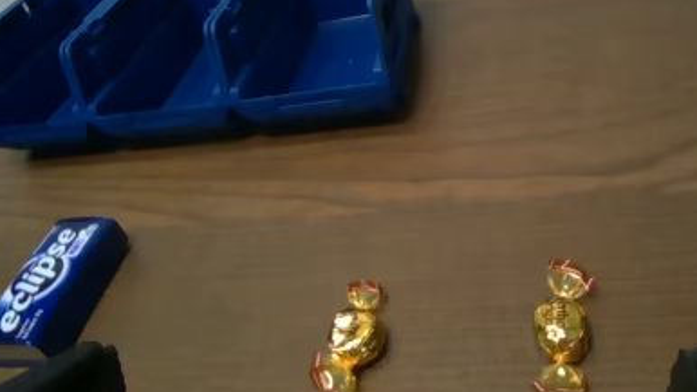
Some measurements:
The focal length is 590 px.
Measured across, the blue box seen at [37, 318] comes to 4.2 cm.
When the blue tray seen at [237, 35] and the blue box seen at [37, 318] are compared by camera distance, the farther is the blue tray.
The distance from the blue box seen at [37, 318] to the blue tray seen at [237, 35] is 18.8 cm.
